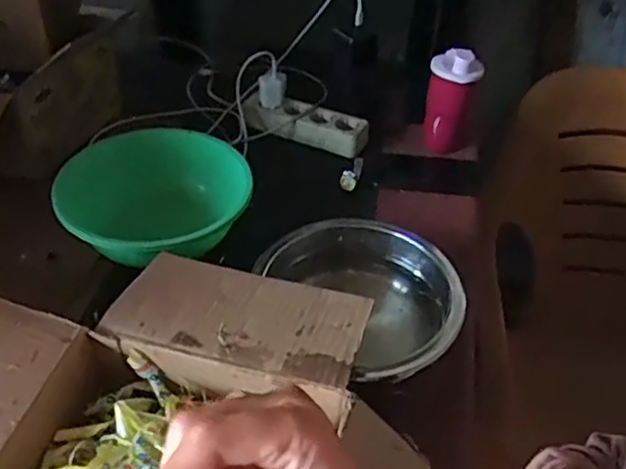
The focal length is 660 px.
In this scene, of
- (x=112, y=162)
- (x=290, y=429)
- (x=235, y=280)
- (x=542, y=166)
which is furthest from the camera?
(x=542, y=166)

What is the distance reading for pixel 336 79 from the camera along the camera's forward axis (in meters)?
1.043

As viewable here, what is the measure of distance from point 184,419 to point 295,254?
55.0cm

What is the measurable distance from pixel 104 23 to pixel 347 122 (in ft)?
1.427

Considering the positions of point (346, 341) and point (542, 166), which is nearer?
point (346, 341)

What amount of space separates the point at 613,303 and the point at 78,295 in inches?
39.68

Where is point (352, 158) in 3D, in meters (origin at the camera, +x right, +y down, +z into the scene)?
(0.059, -0.113, 0.989)

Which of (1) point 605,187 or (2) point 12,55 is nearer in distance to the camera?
(2) point 12,55

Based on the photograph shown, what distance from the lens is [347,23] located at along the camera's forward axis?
976 millimetres

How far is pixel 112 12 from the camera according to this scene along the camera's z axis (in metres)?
1.094

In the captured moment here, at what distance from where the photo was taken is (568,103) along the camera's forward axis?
1.164m

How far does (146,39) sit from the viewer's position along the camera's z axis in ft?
3.625

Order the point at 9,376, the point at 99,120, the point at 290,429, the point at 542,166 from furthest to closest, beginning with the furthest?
the point at 542,166 > the point at 99,120 > the point at 9,376 > the point at 290,429

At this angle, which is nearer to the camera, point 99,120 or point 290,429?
point 290,429

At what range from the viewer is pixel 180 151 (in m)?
0.852

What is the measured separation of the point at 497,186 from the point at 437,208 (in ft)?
1.051

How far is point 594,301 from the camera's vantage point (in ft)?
4.286

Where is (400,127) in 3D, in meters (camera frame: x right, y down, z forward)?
(0.146, -0.179, 1.105)

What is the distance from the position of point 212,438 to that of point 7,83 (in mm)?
740

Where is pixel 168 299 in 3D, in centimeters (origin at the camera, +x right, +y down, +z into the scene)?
(-13.4, 6.1, 61.9)

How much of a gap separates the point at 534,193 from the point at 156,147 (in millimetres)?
737

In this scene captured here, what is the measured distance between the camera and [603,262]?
4.215 ft

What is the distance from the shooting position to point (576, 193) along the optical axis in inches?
49.30
